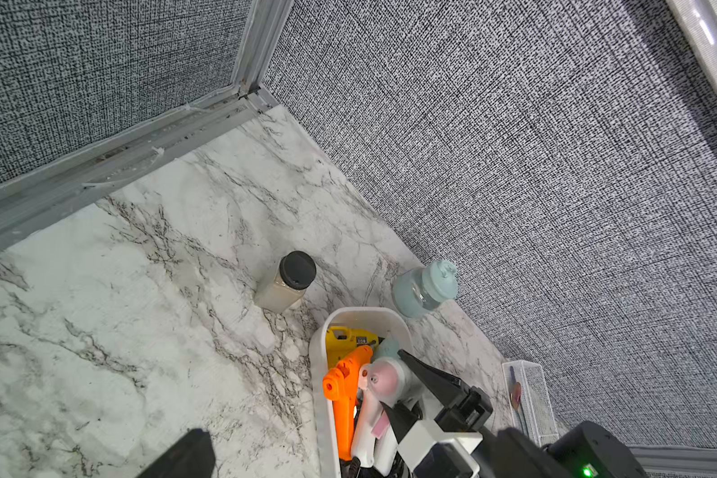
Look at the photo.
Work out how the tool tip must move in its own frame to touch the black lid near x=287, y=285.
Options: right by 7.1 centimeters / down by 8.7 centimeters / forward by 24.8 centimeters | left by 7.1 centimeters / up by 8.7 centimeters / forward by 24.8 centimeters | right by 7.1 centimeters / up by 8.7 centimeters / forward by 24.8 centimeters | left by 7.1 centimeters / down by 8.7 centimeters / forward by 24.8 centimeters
left by 7.1 centimeters / down by 8.7 centimeters / forward by 24.8 centimeters
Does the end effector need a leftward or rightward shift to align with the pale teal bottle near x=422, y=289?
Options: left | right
right
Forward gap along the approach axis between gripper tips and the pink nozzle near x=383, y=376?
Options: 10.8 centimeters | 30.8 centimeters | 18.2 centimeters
18.2 centimeters
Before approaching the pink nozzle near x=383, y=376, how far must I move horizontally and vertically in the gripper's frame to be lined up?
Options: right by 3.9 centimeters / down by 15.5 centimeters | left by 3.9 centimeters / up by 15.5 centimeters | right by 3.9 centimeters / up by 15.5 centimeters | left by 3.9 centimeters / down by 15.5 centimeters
right by 3.9 centimeters / down by 15.5 centimeters
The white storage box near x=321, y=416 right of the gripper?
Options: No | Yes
No
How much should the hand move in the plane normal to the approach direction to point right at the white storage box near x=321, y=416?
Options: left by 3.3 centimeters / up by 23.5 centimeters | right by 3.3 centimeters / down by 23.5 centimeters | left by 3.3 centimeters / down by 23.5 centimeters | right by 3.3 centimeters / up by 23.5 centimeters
left by 3.3 centimeters / down by 23.5 centimeters
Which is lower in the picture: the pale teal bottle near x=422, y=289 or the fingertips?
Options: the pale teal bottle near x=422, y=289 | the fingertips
the fingertips
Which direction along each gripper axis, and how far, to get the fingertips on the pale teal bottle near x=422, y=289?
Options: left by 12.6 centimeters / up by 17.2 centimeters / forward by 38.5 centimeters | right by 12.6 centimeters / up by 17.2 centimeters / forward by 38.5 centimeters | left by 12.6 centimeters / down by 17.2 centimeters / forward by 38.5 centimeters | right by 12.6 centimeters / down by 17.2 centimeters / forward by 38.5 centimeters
right by 12.6 centimeters / down by 17.2 centimeters / forward by 38.5 centimeters
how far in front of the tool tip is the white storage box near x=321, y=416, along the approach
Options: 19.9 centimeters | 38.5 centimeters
19.9 centimeters
